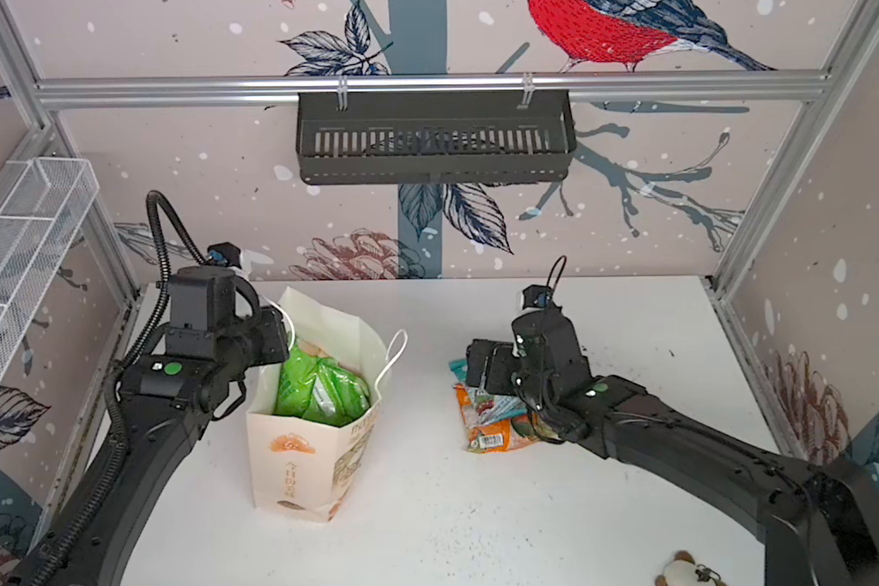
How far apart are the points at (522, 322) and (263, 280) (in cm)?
68.5
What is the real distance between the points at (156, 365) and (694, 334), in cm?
97.4
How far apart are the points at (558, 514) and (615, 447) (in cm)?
36.4
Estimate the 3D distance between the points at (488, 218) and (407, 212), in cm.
15.4
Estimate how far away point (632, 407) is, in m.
0.623
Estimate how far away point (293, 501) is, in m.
0.869
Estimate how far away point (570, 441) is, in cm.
65.6
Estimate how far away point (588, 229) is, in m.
1.188
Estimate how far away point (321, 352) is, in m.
0.934
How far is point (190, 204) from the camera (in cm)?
112.9
